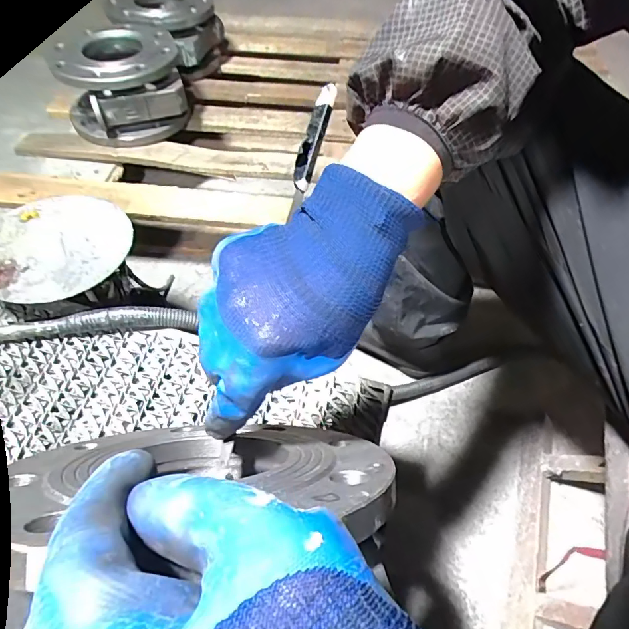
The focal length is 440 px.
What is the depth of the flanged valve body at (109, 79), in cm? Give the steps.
Edges: (53, 76), (181, 77)
Actual size ≈ 22.1 cm
Apparent size = √((181 - 53)² + (77 - 76)²) = 128 px
Distance = focal length × actual size / apparent size = 440 × 22.1 / 128 = 76.0 cm
